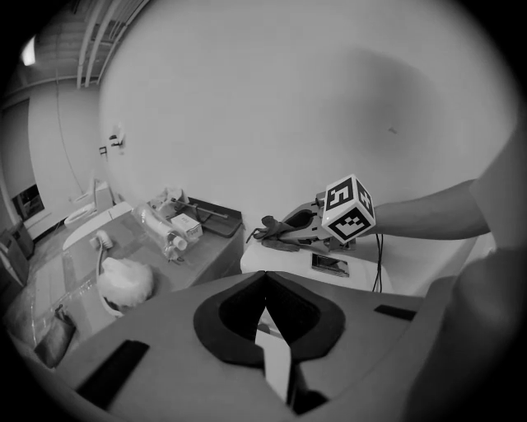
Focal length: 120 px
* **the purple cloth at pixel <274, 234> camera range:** 28.1 centimetres
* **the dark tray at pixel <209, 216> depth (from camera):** 50.0 centimetres
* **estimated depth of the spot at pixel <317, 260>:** 25.5 centimetres
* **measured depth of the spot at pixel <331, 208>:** 18.1 centimetres
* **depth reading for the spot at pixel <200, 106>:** 34.7 centimetres
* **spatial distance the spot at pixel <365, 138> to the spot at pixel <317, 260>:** 32.6 centimetres
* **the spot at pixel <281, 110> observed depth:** 28.2 centimetres
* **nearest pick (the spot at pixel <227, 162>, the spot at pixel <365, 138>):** the spot at pixel <365, 138>
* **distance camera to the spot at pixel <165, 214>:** 45.1 centimetres
